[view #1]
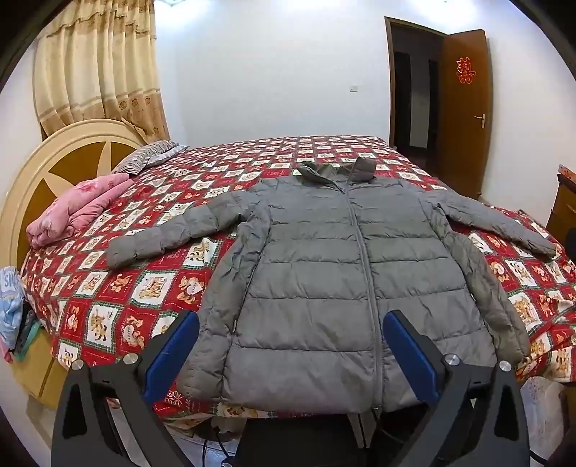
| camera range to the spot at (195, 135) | 6.6 ft. |
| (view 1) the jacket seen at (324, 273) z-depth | 0.8 ft. |
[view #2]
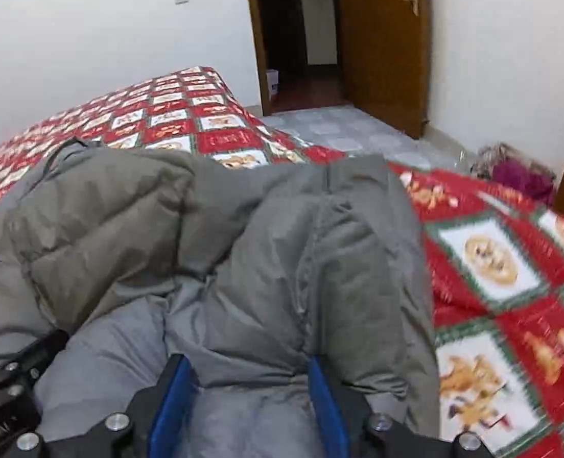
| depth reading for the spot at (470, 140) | 4.6 ft. |
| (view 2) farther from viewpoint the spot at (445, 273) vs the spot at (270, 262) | The spot at (445, 273). |
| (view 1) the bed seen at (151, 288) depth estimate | 1.0 ft. |
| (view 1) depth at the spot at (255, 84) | 5.5 ft. |
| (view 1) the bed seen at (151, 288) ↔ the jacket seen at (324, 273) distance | 0.9 ft. |
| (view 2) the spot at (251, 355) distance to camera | 0.4 ft. |
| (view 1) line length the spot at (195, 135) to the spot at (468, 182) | 9.4 ft. |
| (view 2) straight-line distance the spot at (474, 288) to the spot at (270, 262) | 0.6 ft. |
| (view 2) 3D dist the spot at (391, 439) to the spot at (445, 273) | 0.6 ft. |
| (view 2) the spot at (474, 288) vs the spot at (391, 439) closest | The spot at (391, 439). |
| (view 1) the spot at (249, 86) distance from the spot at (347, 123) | 3.4 ft. |
